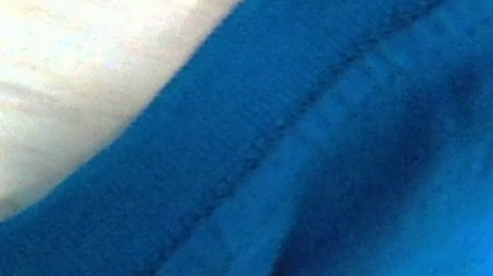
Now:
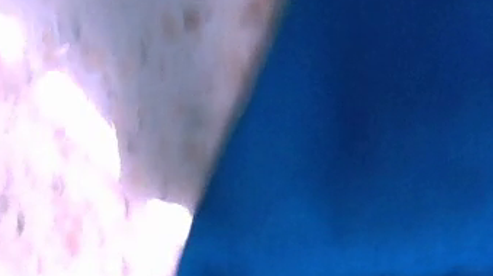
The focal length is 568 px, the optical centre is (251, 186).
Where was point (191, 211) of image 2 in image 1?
out of view
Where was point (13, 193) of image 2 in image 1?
out of view
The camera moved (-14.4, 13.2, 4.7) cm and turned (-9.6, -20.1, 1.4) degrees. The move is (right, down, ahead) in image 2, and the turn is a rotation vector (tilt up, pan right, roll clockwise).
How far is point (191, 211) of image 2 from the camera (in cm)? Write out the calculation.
Same point in image 1: out of view, so can't triangulate
Estimated depth ≈ 10.8 cm
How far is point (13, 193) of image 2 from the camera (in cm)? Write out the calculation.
Same point in image 1: out of view, so can't triangulate
Estimated depth ≈ 10.3 cm
